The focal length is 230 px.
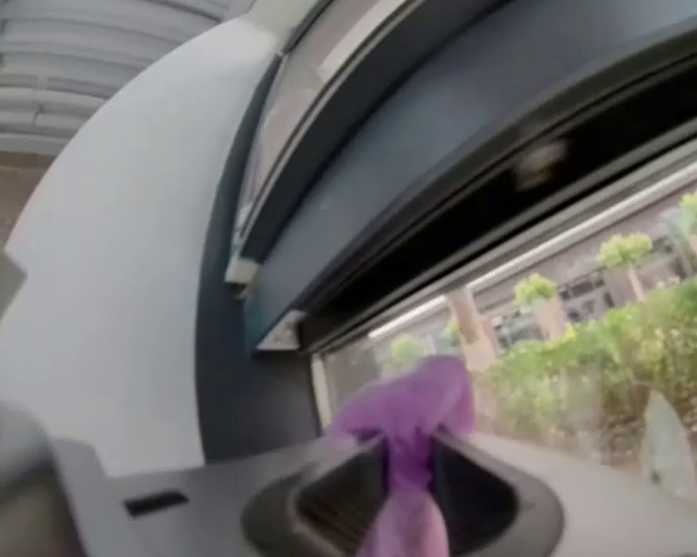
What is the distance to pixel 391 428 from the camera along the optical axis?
0.09m

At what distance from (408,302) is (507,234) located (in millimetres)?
81

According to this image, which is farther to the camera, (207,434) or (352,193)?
(207,434)

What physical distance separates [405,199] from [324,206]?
53mm

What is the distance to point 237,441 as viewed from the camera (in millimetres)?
169

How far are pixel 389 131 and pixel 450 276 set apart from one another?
0.282ft

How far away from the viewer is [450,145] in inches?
2.52

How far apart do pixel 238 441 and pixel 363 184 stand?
0.701 ft

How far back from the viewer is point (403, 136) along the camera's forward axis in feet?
0.27

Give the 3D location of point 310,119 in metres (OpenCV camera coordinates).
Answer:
(-0.023, -0.083, 0.117)

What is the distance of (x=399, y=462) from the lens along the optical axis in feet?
0.27

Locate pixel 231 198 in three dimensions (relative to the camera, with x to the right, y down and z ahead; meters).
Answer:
(-0.141, -0.096, 0.277)

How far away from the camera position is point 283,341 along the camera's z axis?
23.5 centimetres

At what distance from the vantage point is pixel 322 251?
0.372ft

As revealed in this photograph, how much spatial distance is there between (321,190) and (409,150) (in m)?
0.06

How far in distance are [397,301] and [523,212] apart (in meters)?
0.10

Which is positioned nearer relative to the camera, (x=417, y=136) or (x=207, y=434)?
(x=417, y=136)

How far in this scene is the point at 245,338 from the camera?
0.22m

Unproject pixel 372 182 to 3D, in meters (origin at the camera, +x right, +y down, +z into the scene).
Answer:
(0.008, -0.038, 0.091)

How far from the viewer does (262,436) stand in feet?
0.59
